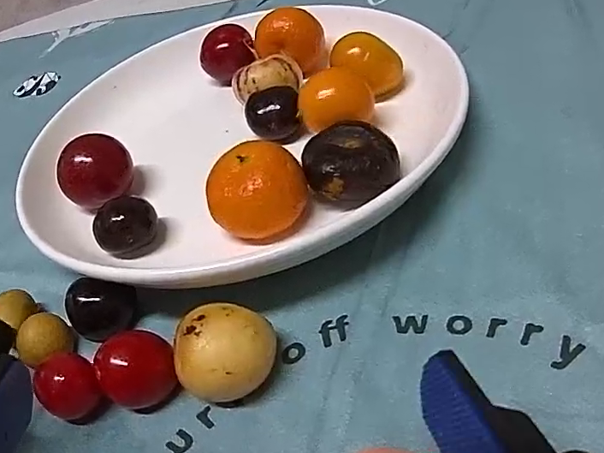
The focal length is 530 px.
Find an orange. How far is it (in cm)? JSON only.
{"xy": [258, 192], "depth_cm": 21.7}
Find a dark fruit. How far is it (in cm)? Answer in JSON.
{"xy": [348, 161], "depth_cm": 22.0}
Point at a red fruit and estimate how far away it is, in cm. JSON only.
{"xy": [134, 366], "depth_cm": 18.9}
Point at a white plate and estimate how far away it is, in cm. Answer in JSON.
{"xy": [153, 103], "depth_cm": 36.6}
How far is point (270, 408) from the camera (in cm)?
18.1
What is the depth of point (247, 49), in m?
0.34
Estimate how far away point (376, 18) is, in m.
0.32
